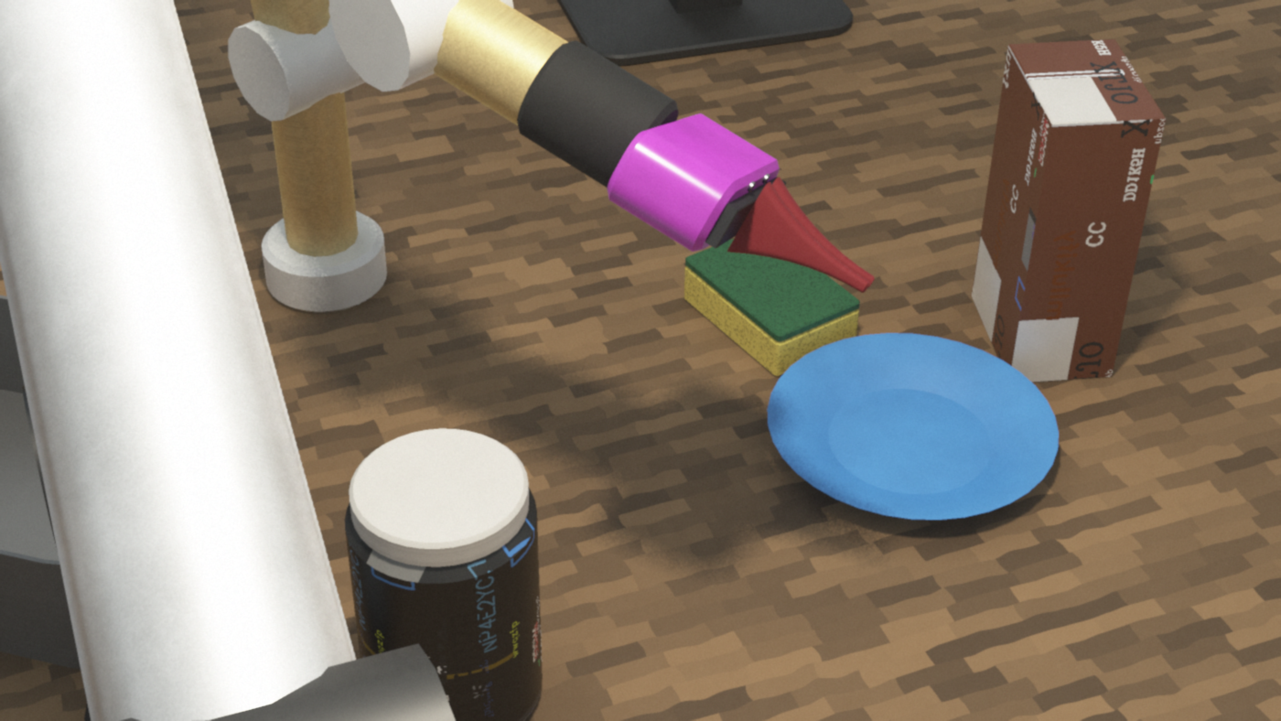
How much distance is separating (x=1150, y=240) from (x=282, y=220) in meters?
0.582

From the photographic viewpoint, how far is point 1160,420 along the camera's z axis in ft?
3.725

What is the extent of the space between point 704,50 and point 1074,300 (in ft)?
1.496

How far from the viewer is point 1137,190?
42.59 inches

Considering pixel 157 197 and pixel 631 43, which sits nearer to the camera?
pixel 157 197

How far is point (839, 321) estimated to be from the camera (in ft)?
3.835

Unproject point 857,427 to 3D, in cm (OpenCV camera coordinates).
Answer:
(12.9, 4.0, 112.1)

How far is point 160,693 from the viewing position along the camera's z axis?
0.398 meters

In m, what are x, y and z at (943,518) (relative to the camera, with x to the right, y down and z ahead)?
(0.166, 0.087, 1.039)

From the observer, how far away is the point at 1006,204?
3.744 feet

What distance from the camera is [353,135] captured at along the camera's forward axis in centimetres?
138.1

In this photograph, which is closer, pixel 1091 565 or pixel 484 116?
pixel 1091 565

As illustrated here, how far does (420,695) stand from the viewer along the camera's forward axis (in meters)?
0.395

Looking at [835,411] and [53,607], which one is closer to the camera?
[53,607]

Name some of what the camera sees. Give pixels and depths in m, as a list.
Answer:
- sponge [769,305]: 1.167 m
- plate [912,426]: 1.122 m

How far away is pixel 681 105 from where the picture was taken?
4.658 feet

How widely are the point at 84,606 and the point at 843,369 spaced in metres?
0.775

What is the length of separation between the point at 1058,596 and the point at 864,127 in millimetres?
486
